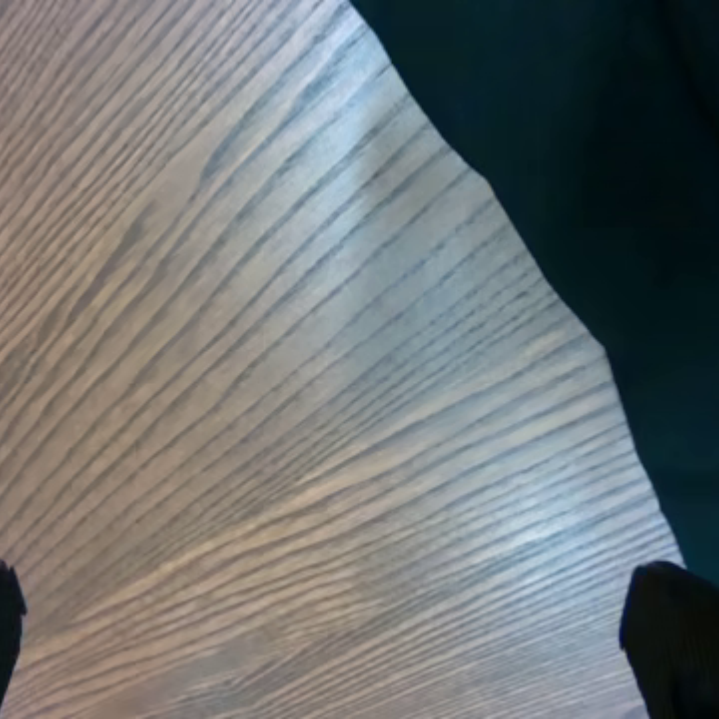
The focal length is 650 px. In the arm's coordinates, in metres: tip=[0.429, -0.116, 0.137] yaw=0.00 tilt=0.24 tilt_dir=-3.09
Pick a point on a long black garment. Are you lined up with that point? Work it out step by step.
Long black garment: at (716, 142)
Going straight down, the gripper lands at: (425, 284)
Error right in the picture ≈ 0.072 m
Error up in the picture ≈ 0.052 m
Picture right, in the arm's axes = (cos(yaw), sin(yaw)) = (cos(0.00), sin(0.00)) = (1.000, 0.000)
Picture up, in the arm's axes = (-sin(yaw), cos(yaw)) = (0.000, 1.000)
Move = error right × picture right + error up × picture up = 0.072 × (1.000, 0.000) + 0.052 × (0.000, 1.000) = (0.072, 0.052) m
Target = tip + move = (0.429, -0.116) + (0.072, 0.052) = (0.501, -0.064) m
Distance to move = √(0.072² + 0.052²) = 0.089 m
Lined up (within 0.02 m)? 0.089 ≥ 0.02, so no
